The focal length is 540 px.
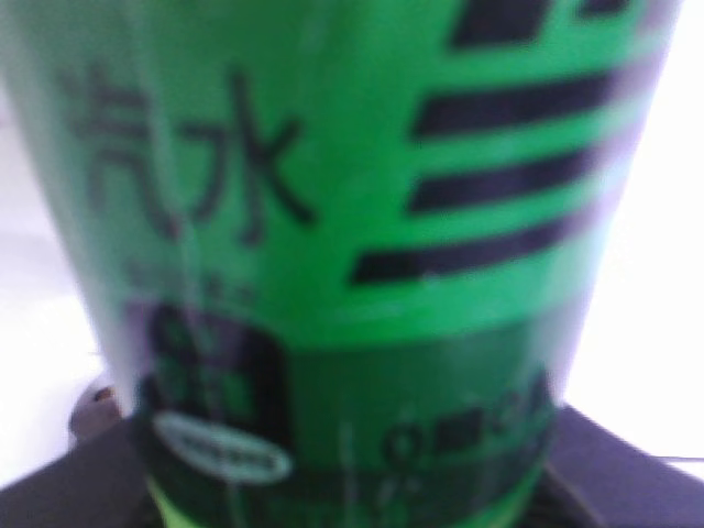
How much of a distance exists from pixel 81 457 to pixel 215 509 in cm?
1.8

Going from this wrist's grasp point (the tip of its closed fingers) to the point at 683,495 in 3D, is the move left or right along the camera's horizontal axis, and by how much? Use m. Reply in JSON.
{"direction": "right", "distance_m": 0.037}

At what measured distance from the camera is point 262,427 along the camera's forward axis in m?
0.06

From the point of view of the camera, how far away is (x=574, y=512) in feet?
0.18

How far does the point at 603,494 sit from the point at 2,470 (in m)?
0.24

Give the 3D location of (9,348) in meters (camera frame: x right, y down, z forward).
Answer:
(-0.140, 0.042, 0.221)

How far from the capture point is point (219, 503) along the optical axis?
0.07 metres

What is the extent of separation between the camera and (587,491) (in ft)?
0.20

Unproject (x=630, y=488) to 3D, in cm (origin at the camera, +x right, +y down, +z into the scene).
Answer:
(3.1, 2.7, 6.0)

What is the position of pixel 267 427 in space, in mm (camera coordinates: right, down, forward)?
(-10, 21, 62)

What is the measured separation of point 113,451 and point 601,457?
63 mm

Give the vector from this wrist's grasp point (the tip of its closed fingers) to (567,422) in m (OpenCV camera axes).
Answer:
(0.031, 0.000, -0.044)

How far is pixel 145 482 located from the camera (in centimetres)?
6.4

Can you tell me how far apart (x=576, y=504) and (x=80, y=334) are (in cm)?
27.4

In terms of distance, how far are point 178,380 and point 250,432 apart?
11mm

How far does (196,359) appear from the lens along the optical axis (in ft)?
0.20

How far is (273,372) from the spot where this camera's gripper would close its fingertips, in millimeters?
63

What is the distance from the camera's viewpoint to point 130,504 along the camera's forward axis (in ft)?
0.19

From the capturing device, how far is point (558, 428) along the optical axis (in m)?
0.08

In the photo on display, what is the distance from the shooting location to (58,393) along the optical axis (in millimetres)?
258
